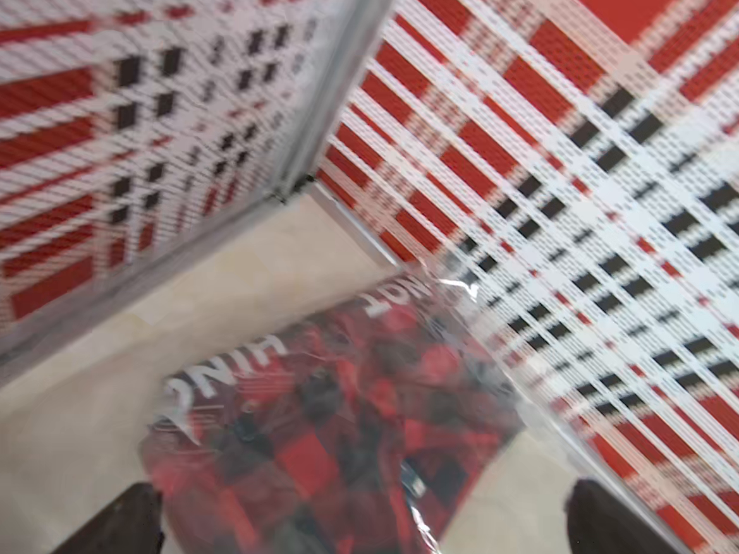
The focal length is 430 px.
The approach depth from the fingertips to the cloth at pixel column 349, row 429 is about 22 centimeters.
The lateral offset of the cloth from the gripper fingertips is 1 centimeter to the left.
